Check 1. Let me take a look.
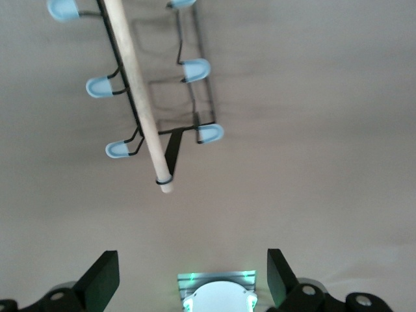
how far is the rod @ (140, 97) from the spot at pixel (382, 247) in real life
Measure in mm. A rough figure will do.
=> 643 mm
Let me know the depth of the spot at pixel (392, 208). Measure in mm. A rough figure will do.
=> 529 mm
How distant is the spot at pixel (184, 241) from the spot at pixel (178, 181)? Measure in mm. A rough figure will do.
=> 158 mm
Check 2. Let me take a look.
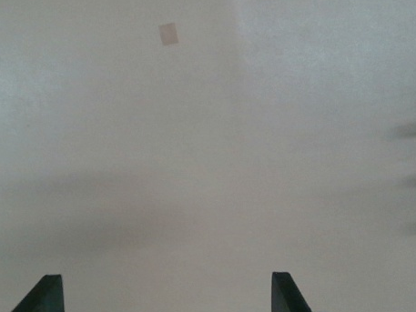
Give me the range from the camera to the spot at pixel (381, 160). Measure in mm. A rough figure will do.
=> 540 mm
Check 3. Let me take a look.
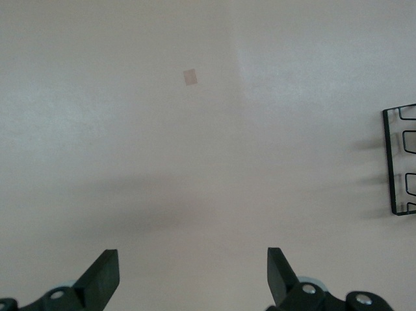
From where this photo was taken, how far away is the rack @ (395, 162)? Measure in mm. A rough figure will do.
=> 520 mm
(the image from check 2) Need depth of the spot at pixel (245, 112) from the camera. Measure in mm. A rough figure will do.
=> 525 mm
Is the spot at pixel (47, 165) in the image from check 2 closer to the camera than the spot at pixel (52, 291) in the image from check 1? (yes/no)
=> No
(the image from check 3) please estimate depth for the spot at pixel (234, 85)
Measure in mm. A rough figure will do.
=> 509 mm
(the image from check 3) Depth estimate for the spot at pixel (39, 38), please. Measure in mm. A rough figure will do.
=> 507 mm
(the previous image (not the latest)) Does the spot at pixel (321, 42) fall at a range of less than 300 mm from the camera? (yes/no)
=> No
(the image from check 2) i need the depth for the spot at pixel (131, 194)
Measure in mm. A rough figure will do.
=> 539 mm
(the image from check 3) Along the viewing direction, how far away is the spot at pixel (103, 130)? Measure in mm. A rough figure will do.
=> 527 mm
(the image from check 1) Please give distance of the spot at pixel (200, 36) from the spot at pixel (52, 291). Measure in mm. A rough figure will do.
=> 354 mm
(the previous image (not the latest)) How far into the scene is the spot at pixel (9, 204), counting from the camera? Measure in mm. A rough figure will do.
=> 537 mm
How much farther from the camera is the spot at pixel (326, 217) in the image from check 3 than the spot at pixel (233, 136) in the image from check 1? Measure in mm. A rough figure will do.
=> 98 mm
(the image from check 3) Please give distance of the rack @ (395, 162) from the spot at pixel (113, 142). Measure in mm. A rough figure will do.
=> 593 mm
